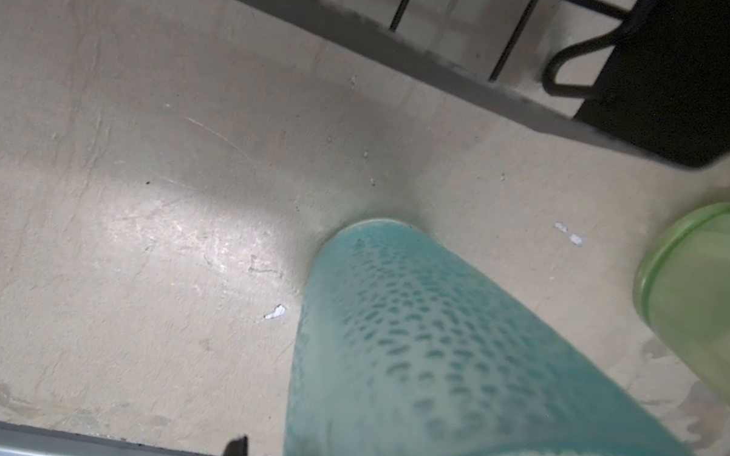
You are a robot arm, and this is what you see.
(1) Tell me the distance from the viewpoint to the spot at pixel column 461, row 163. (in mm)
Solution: 172
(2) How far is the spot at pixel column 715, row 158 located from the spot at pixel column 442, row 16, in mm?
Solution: 85
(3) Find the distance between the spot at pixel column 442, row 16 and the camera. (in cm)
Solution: 15.1
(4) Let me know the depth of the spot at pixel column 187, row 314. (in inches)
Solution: 6.4
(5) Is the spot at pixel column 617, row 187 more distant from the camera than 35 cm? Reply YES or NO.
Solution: NO
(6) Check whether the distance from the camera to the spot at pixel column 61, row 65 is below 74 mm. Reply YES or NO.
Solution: NO
